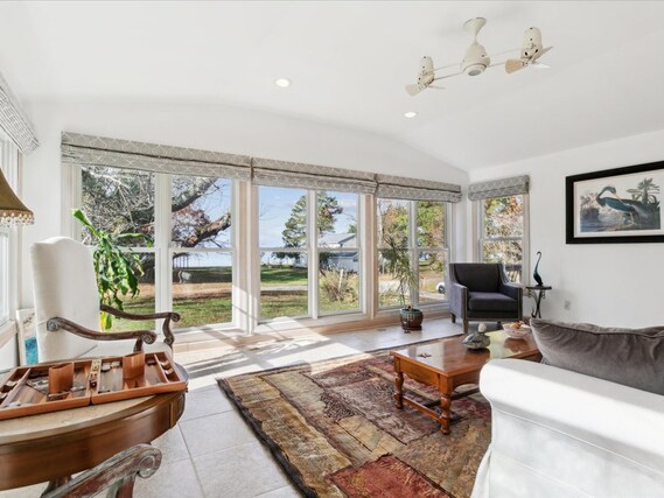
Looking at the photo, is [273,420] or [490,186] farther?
[490,186]

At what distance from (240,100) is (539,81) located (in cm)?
306

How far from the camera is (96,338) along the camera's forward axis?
5.99 ft

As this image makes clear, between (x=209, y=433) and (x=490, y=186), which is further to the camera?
(x=490, y=186)

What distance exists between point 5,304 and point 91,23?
7.40 ft

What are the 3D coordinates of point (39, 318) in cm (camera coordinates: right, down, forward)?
(-151, 36, 177)

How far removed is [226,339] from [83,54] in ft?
9.55

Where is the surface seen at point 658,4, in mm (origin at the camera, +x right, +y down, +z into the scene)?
(2277, -1711, 2575)

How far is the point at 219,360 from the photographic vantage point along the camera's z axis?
344cm

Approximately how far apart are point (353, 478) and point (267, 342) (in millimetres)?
2573

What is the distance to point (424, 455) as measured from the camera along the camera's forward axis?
191 cm

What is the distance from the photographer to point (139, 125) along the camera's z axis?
3.49 meters

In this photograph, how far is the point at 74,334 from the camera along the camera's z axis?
182cm

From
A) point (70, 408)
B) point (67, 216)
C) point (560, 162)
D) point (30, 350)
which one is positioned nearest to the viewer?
point (70, 408)

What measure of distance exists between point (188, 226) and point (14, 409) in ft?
10.3

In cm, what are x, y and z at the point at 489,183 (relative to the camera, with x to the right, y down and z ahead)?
(242, -101, 558)

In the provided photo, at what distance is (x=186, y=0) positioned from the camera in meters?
2.16

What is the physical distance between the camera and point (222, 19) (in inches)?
94.1

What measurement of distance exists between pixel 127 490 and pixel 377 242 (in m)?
4.53

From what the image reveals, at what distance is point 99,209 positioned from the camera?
350 cm

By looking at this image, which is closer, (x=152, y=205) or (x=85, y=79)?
(x=85, y=79)

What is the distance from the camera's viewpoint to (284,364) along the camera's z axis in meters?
3.37

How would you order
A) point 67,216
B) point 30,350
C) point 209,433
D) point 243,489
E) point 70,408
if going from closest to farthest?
point 70,408 < point 243,489 < point 209,433 < point 30,350 < point 67,216
